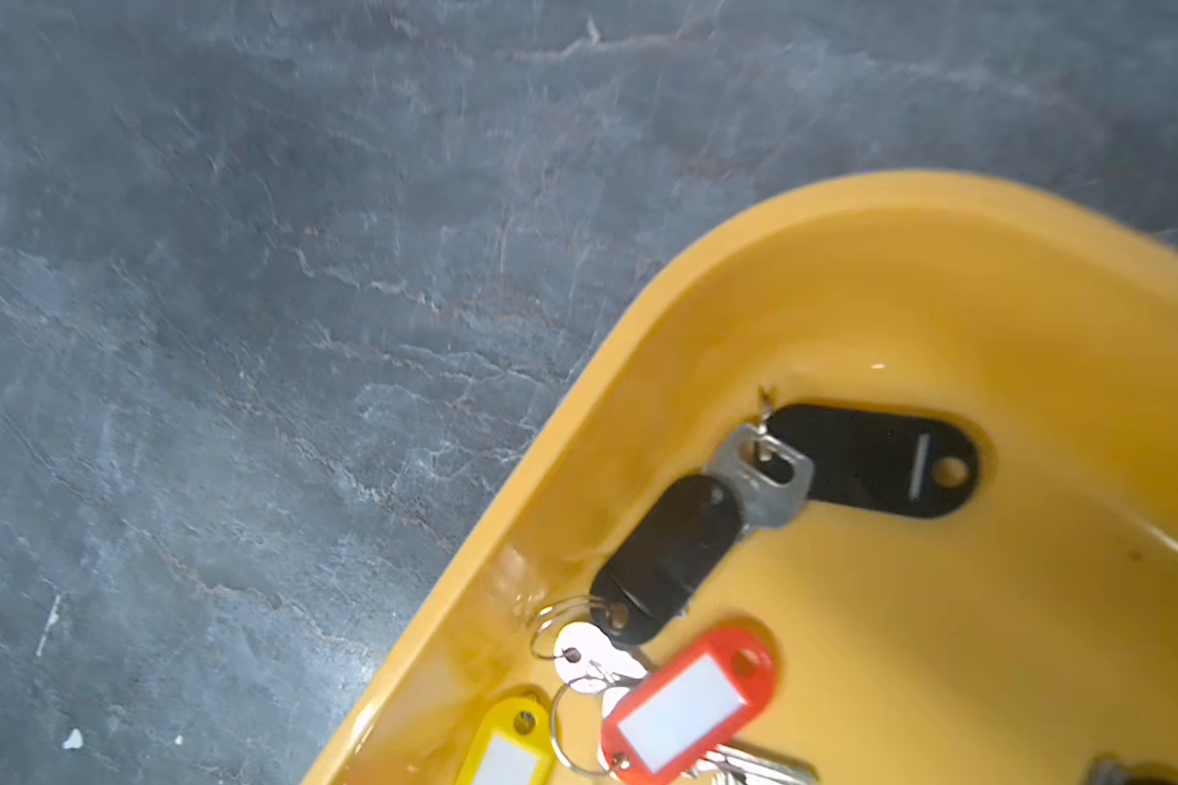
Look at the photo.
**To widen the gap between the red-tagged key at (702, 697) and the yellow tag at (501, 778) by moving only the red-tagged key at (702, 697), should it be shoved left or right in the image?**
Right

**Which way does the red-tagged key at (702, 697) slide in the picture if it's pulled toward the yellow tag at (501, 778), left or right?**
Left

